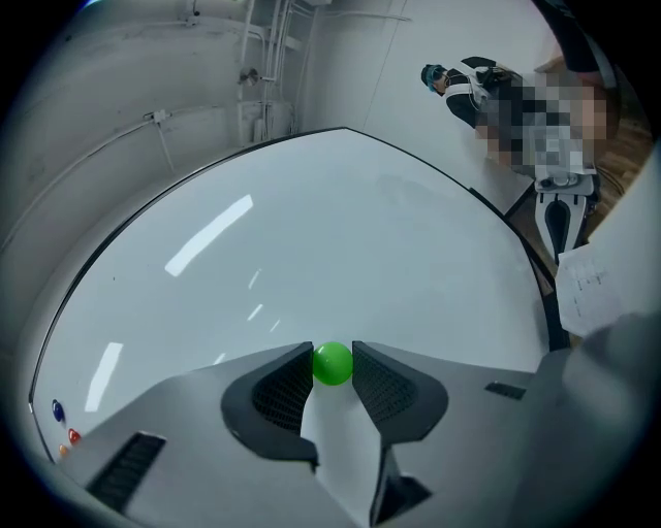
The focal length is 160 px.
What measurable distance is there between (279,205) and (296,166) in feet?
0.41

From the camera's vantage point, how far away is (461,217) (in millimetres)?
297

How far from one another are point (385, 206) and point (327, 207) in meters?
0.10

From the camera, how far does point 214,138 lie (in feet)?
3.43

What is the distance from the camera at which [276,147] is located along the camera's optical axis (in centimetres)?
29.3

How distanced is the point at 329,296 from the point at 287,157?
292 millimetres

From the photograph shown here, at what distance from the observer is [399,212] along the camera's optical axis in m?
0.23

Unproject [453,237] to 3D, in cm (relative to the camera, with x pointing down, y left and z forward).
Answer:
(-4.8, -22.1, 23.6)

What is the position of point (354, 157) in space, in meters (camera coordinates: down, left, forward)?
(-0.259, -0.058, 0.332)

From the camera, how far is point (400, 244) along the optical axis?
18.9 cm

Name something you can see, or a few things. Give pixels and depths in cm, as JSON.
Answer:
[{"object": "green magnet", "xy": [332, 364], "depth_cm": 10.4}]

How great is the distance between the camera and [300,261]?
5.67 inches

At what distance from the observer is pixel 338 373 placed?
0.10m

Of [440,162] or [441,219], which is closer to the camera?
[441,219]

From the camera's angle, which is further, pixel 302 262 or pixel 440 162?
pixel 440 162

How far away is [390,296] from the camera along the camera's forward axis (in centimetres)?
14.6

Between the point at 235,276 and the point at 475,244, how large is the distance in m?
0.40

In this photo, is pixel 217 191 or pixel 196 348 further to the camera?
pixel 217 191
